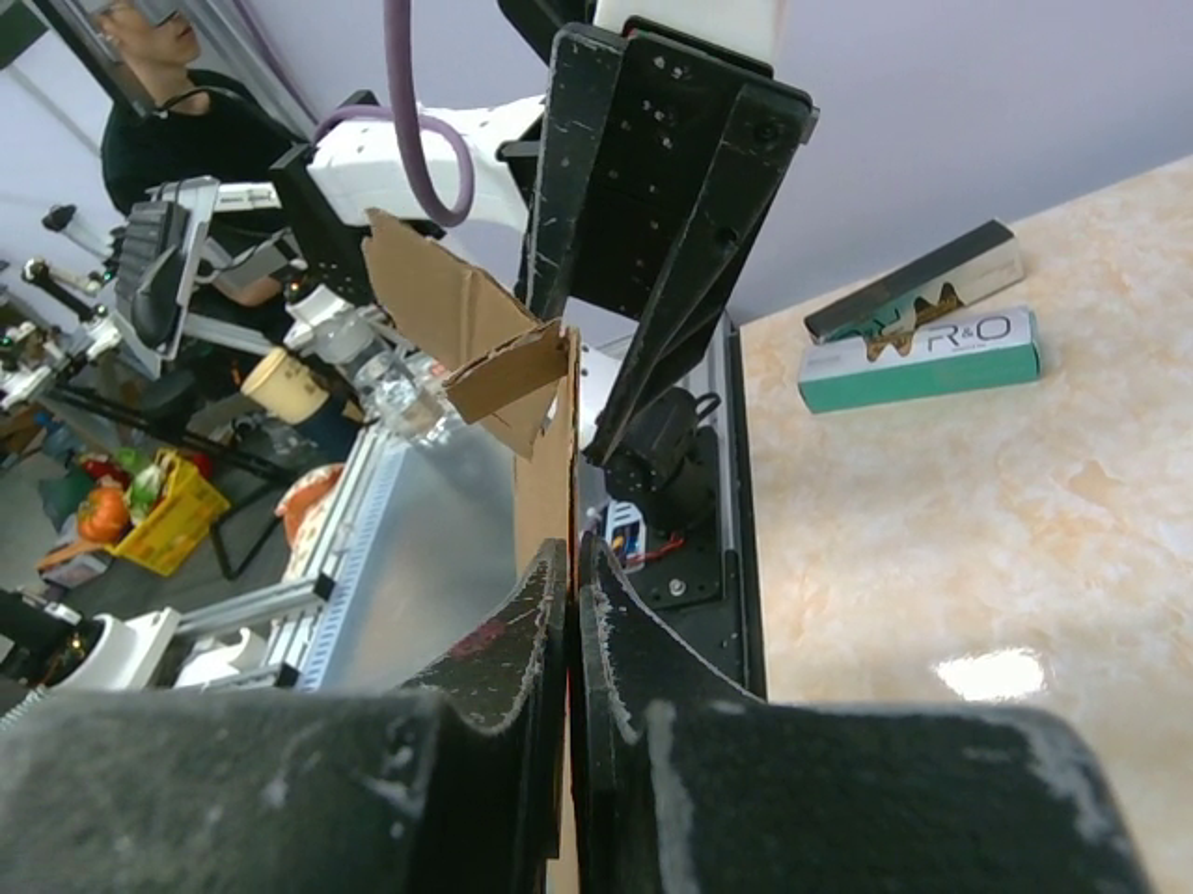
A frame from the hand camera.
- depth of the paper box @ column 972, row 352: 57.4 cm
- the paper box @ column 972, row 352 width estimate: 5.3 cm
